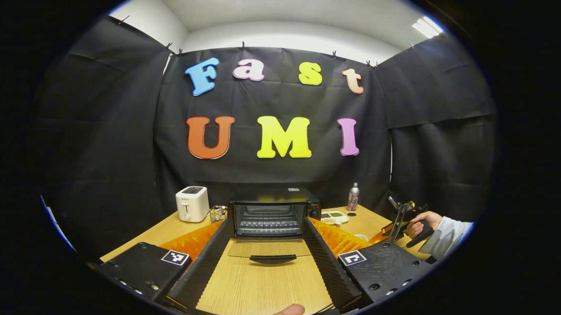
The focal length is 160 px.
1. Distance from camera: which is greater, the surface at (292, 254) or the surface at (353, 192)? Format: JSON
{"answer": "surface at (353, 192)"}
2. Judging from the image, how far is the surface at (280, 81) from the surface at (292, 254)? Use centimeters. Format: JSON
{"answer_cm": 109.1}
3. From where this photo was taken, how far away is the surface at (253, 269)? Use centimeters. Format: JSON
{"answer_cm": 33.3}
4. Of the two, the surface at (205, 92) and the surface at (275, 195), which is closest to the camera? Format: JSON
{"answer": "surface at (275, 195)"}
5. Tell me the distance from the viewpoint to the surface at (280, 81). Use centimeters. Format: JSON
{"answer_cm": 96.0}
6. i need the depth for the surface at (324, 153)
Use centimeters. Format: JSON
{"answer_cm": 95.6}
